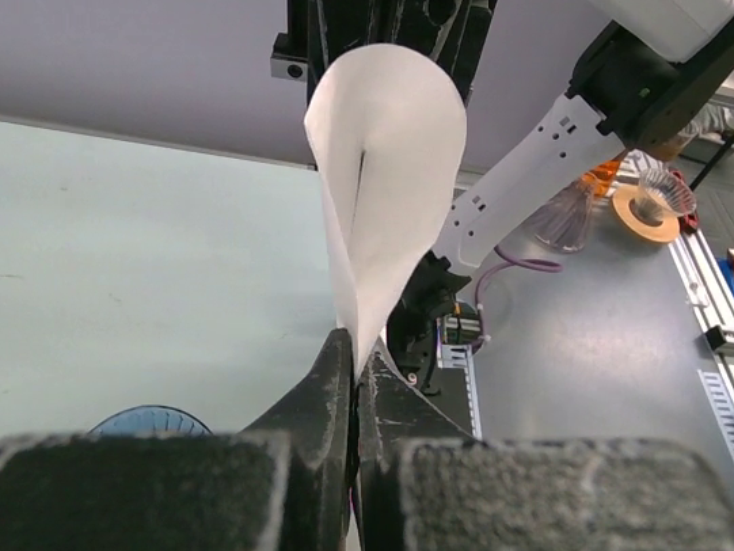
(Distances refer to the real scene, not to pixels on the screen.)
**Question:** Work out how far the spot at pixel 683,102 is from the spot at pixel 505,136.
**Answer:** roughly 440 mm

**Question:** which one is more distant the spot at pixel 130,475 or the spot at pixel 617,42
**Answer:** the spot at pixel 617,42

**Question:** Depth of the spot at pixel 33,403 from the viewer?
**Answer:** roughly 515 mm

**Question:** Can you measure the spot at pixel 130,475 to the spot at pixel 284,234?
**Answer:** roughly 688 mm

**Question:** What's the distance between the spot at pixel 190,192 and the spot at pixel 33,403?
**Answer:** roughly 325 mm

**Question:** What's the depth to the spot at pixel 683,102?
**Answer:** roughly 416 mm

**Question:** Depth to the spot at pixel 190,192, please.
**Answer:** roughly 716 mm

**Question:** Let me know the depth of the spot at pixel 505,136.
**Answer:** roughly 846 mm

